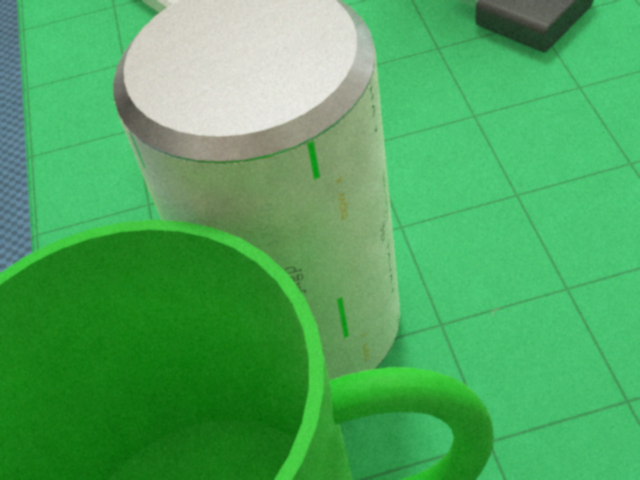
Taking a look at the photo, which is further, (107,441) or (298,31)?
(107,441)

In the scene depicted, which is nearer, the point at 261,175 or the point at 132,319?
the point at 261,175

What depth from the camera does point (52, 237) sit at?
35.6 cm

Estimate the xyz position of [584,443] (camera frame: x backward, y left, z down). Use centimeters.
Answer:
(-27.6, -8.1, 6.2)

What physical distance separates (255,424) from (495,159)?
14.2 centimetres

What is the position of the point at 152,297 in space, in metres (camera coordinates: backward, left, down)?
(-0.237, 0.044, 0.015)

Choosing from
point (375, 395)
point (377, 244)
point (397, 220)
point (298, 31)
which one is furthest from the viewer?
point (397, 220)

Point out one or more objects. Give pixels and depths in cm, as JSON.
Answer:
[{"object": "can", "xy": [274, 150], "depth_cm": 20.4}]

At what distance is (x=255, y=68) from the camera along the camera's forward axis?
0.217 meters

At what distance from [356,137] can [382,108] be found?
0.164m

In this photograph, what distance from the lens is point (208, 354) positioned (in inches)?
10.20

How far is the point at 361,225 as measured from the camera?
241 mm

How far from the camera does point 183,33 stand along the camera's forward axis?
9.00 inches

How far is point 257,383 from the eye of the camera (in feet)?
0.872

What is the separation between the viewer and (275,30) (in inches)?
8.85

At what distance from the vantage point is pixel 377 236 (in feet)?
0.832

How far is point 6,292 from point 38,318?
15 mm

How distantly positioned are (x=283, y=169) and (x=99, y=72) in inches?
9.26
